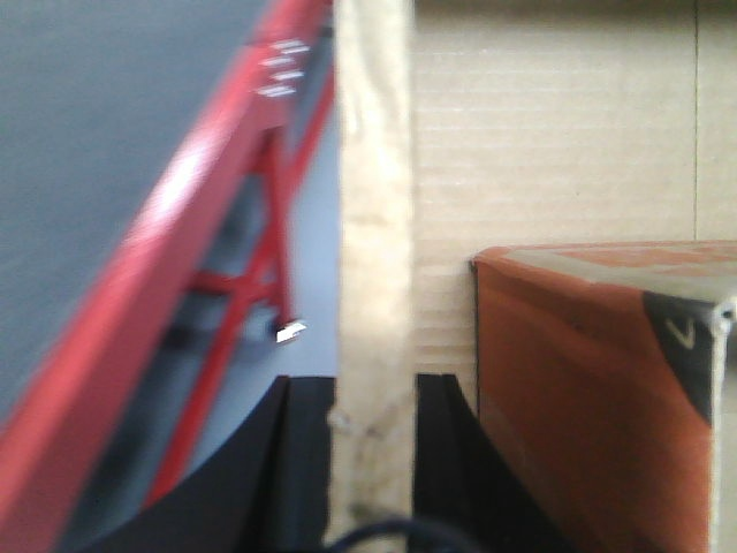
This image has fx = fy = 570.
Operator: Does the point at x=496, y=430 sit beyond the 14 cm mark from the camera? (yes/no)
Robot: yes
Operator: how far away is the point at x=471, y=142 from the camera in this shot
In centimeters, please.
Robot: 25.0
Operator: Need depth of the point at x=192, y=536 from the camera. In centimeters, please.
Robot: 6.5
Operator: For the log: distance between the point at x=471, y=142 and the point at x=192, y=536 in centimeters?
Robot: 21.3
